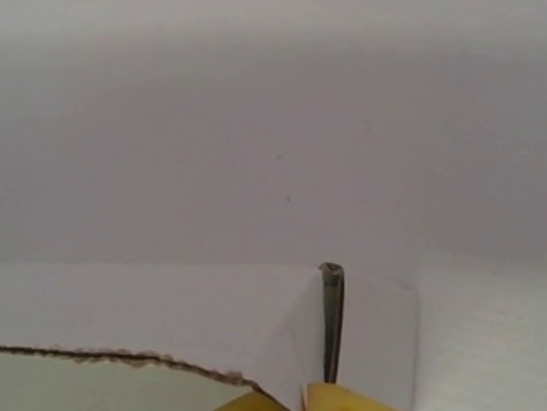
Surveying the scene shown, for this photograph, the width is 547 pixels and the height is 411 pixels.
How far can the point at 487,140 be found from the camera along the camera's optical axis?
0.645 ft

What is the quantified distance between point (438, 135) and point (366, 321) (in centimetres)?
6.2

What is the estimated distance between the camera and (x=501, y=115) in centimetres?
19.6

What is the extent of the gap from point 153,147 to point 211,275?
0.05 meters

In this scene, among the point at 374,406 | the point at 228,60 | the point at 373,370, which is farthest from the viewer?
the point at 228,60

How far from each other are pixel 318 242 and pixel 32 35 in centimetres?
14.6

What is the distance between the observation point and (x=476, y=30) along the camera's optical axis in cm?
20.0

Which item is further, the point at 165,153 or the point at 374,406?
the point at 165,153

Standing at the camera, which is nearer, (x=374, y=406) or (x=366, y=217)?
(x=374, y=406)

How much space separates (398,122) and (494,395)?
8.8cm

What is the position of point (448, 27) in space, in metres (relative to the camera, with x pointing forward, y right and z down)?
(0.203, 0.056, -0.057)

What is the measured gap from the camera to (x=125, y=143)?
0.24m

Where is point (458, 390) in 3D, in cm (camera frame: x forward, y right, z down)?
(19.5, 5.5, 5.5)

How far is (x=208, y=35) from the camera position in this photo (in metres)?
0.23

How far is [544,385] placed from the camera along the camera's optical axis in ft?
0.61

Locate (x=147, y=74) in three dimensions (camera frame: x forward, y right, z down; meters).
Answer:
(0.241, -0.047, -0.049)

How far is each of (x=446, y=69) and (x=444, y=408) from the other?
0.10 meters

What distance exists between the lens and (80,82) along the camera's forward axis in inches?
9.89

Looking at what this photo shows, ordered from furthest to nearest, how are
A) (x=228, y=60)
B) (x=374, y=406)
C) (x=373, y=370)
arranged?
(x=228, y=60), (x=373, y=370), (x=374, y=406)

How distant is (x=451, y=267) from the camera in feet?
0.65

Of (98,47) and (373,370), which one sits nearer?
(373,370)

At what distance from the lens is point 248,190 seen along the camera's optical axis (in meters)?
0.22
